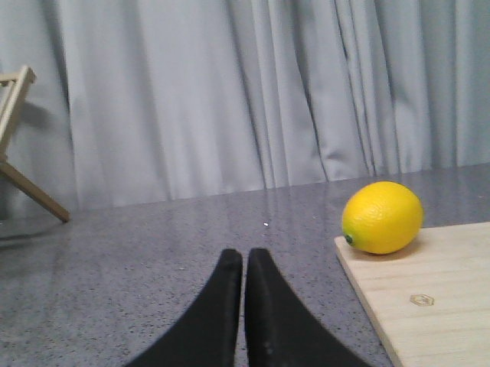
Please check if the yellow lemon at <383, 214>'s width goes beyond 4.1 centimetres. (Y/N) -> Y
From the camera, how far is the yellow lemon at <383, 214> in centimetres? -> 35.3
